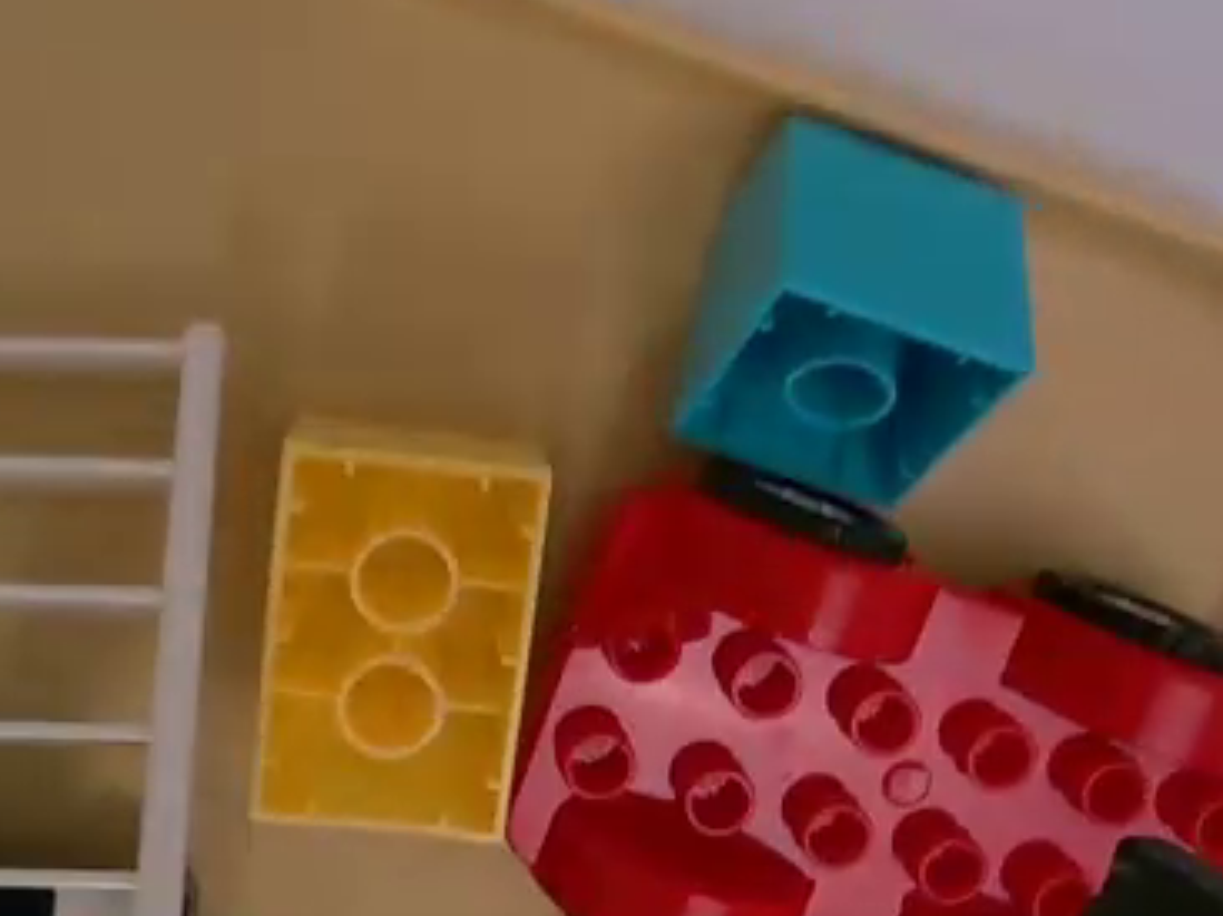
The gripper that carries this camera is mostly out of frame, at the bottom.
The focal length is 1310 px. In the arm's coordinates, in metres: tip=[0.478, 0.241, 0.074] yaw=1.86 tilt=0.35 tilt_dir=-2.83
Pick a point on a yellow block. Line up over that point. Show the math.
Yellow block: pixel (395, 636)
Going straight down, the gripper lands at: (459, 652)
Error right in the picture ≈ -0.008 m
Error up in the picture ≈ 0.002 m
Picture right, in the arm's axes = (cos(yaw), sin(yaw)) = (cos(1.86), sin(1.86)) = (-0.285, 0.958)
Picture up, in the arm's axes = (-sin(yaw), cos(yaw)) = (-0.958, -0.285)
Move = error right × picture right + error up × picture up = -0.008 × (-0.285, 0.958) + 0.002 × (-0.958, -0.285) = (0.000, -0.008) m
Target = tip + move = (0.478, 0.241) + (0.000, -0.008) = (0.478, 0.233) m
Length of the move = √(0.000² + (-0.008)²) = 0.008 m
Lined up before moving (within 0.02 m)? 0.008 < 0.02, so yes
